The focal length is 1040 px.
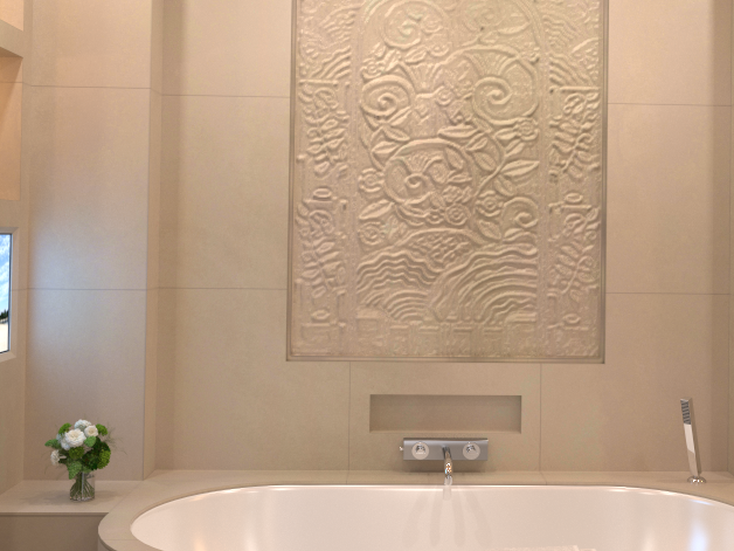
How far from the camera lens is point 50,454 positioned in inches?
123

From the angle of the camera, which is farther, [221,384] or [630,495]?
[221,384]

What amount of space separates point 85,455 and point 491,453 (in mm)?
1288

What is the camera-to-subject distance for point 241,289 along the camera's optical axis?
3.50 meters

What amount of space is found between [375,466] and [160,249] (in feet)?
3.32

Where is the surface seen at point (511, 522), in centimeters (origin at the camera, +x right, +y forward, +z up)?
(46, 330, -78)

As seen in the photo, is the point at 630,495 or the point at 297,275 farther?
the point at 297,275

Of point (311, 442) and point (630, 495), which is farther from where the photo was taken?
point (311, 442)

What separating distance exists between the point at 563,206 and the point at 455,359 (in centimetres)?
64

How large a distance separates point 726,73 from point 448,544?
1.81 m

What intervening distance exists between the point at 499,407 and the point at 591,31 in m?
1.32

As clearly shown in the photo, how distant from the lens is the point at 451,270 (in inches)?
138

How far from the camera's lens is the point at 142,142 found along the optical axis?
131 inches

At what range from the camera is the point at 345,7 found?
11.4 ft

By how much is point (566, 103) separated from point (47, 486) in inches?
81.2

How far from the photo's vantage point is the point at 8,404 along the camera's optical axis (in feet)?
10.7

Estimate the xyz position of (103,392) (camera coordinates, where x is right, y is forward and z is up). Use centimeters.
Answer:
(-83, 337, -37)

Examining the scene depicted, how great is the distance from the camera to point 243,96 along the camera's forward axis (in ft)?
11.4

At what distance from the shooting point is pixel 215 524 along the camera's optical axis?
3253 millimetres

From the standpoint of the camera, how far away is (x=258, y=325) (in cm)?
350

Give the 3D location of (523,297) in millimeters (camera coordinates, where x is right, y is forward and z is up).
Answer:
(529, 3492, -76)
